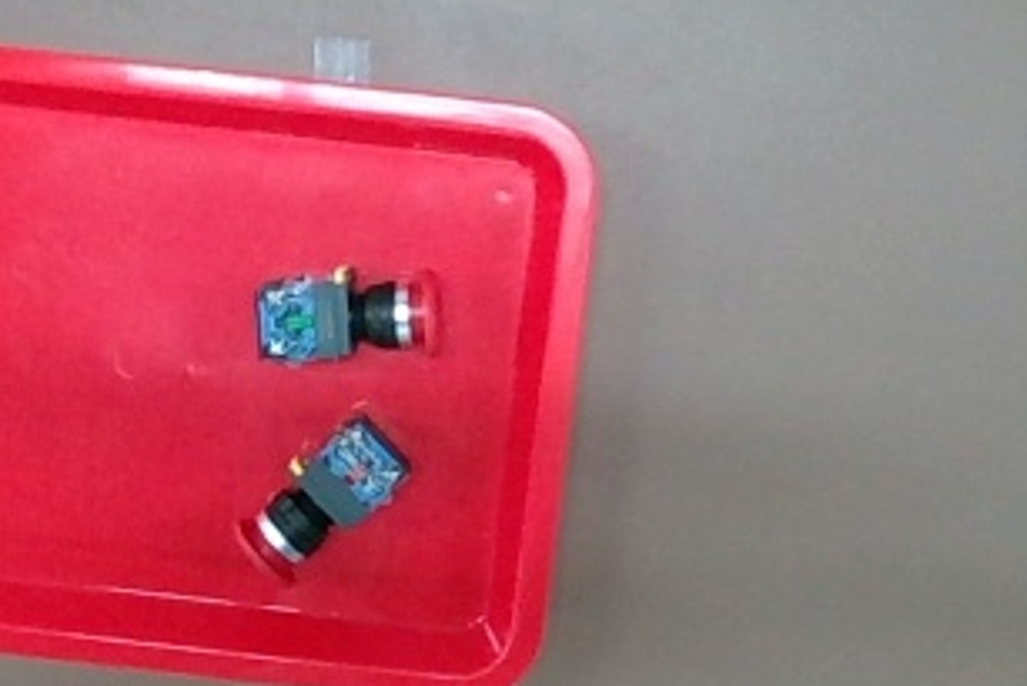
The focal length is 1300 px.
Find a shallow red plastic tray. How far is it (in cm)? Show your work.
Pixel: (48, 426)
Opposite edges: (152, 669), (219, 74)
Size in pixels = √((219 - 152)² + (669 - 74)²) = 599 px
Actual size ≈ 26.2 cm
Distance from the camera = focal length · actual size / size in pixels = 1300 · 26.2 / 599 = 56.9 cm
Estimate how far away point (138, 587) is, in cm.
59.6
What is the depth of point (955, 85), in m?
0.569
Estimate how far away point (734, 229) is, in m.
0.577
